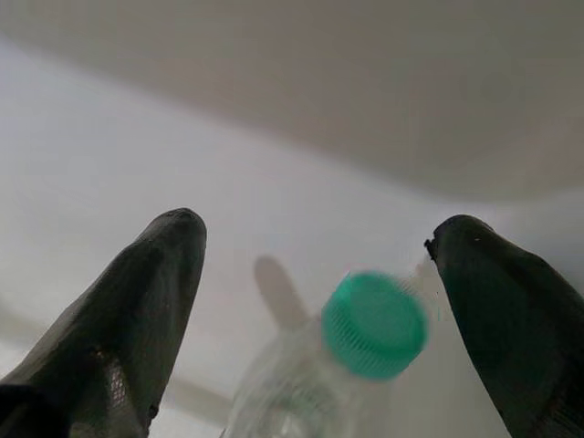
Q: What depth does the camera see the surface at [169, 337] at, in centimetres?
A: ~7.5 cm.
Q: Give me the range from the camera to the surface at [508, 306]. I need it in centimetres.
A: ~7.1 cm.
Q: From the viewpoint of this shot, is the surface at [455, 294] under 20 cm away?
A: Yes.
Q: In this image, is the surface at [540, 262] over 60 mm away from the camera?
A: Yes.
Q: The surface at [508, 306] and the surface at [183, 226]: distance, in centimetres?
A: ~7.1 cm.
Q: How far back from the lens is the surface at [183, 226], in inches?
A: ~3.4 in.
